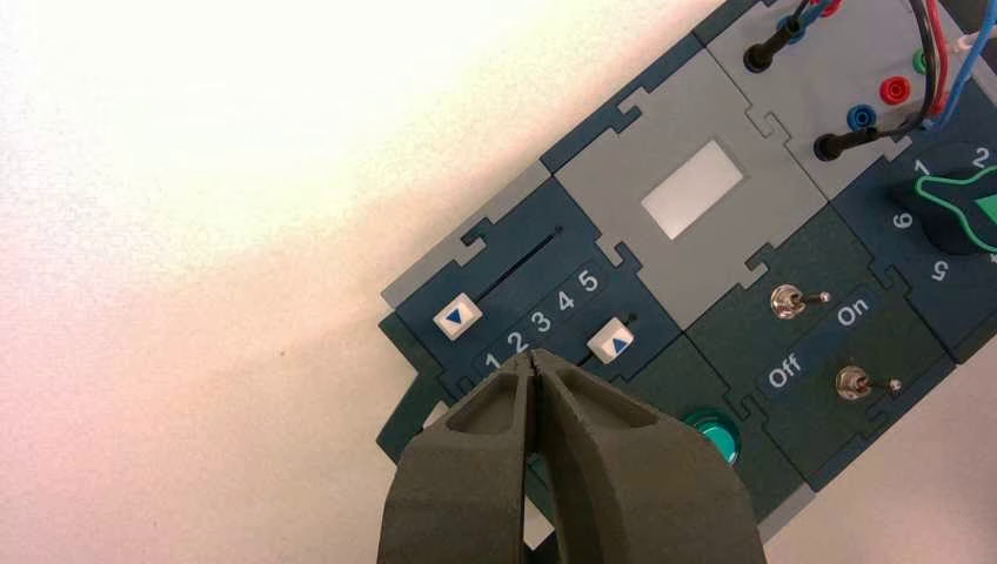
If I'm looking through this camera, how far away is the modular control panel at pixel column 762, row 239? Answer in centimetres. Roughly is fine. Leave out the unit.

25

